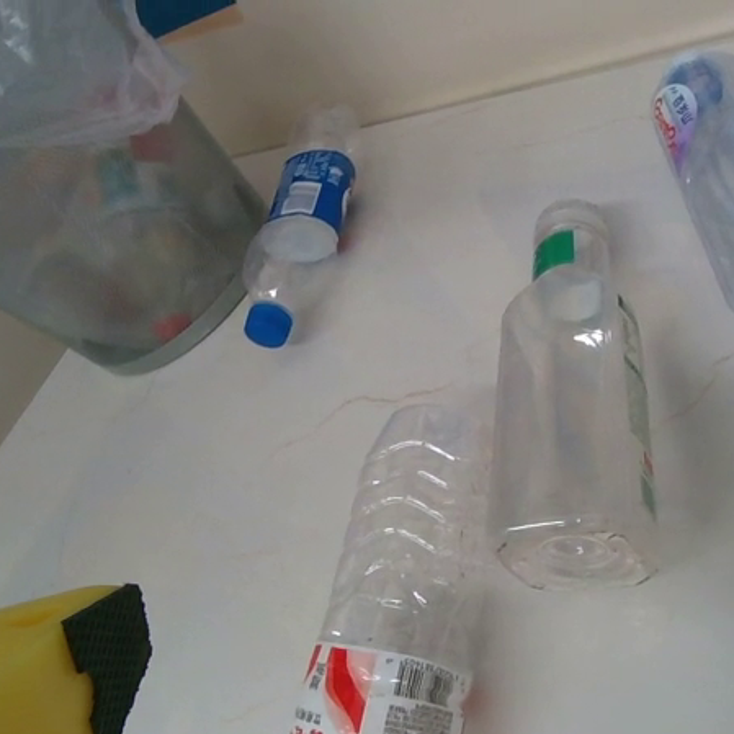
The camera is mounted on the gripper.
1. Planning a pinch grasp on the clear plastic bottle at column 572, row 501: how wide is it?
It's about 6.3 cm across.
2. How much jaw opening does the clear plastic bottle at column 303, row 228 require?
Somewhere near 5.3 cm.
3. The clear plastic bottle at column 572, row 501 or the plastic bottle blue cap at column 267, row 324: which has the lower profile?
It's the plastic bottle blue cap.
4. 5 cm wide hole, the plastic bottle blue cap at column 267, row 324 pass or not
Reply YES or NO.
YES
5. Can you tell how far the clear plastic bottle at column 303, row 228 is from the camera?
Around 47.0 cm.
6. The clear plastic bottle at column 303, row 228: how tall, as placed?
Its top is 5.4 cm up.
